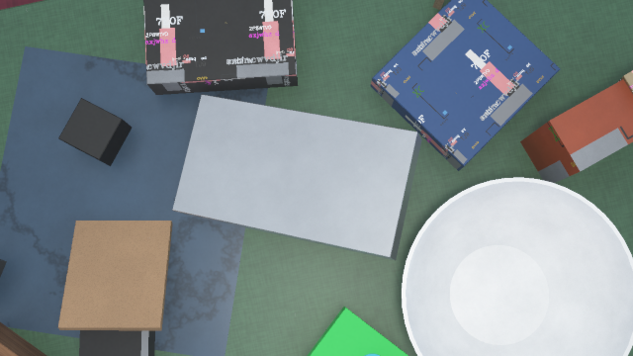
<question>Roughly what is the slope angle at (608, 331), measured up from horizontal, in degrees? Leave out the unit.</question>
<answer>65</answer>
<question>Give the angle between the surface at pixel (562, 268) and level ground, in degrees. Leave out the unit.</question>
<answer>48</answer>
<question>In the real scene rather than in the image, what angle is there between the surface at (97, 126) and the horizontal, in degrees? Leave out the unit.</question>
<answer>0</answer>
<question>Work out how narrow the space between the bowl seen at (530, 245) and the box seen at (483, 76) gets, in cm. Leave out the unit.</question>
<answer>4</answer>
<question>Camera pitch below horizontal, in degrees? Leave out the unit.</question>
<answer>83</answer>
